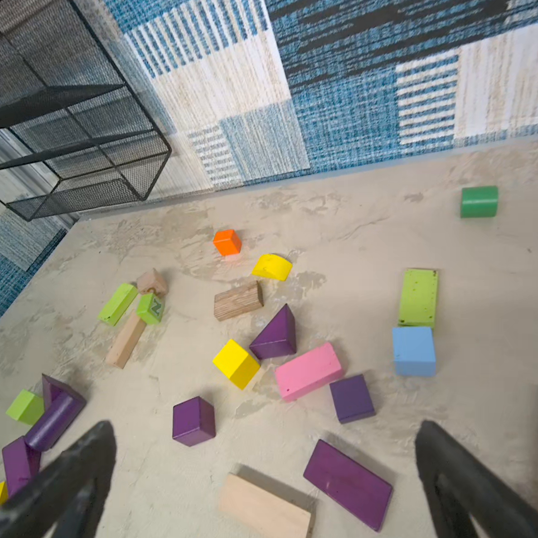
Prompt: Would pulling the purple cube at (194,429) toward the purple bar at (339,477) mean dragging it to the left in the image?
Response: no

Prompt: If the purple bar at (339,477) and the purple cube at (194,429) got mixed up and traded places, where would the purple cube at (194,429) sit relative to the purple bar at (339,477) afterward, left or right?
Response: right

